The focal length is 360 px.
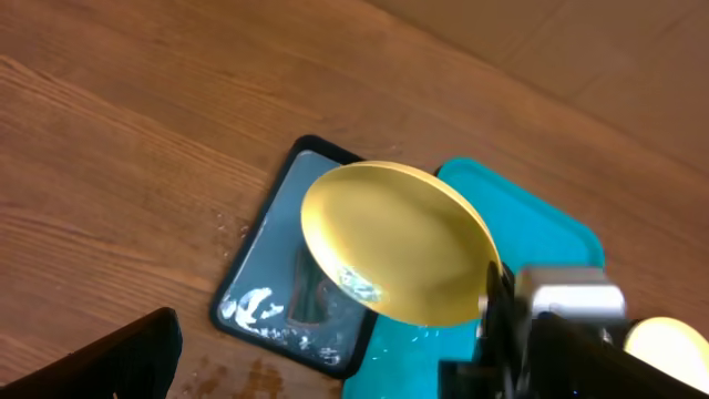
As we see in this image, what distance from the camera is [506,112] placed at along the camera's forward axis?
63.1 cm

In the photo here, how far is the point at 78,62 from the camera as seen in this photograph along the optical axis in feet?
1.588

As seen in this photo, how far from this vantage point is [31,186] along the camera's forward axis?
426 mm

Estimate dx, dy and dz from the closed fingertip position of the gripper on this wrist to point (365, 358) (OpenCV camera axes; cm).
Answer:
(1.2, 16.4, 35.6)

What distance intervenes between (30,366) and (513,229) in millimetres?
627

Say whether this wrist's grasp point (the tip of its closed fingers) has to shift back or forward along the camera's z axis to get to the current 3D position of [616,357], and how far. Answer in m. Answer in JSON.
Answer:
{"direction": "back", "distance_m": 0.027}

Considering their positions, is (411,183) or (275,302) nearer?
(411,183)

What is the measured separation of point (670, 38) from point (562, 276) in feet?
1.822

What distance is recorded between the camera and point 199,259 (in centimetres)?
44.5

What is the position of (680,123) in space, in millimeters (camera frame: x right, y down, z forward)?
(567, -135, 622)

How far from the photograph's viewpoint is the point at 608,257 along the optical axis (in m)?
0.587

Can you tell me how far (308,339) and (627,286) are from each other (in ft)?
1.702

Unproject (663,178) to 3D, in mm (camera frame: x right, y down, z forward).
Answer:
(578, -42, 670)

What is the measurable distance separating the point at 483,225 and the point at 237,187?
0.332m

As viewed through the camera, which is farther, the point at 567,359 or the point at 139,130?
the point at 139,130

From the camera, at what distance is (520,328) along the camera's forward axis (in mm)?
181

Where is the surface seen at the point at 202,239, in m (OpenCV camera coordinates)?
(-0.194, 0.049, 0.452)

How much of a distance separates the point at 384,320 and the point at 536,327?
1.303 feet

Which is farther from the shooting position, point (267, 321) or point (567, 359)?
point (267, 321)

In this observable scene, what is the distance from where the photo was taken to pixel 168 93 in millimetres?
500

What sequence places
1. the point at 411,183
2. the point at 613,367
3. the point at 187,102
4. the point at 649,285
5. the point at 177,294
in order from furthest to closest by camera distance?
the point at 649,285 → the point at 187,102 → the point at 177,294 → the point at 411,183 → the point at 613,367

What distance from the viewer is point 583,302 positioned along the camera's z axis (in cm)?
16.4

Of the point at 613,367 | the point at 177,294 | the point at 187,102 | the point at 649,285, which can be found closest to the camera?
the point at 613,367

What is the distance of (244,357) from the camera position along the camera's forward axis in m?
0.423

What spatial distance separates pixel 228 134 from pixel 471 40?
0.446 m

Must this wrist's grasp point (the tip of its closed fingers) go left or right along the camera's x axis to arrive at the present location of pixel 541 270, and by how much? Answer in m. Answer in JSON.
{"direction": "right", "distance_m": 0.095}

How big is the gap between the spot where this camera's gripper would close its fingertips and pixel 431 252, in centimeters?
23.1
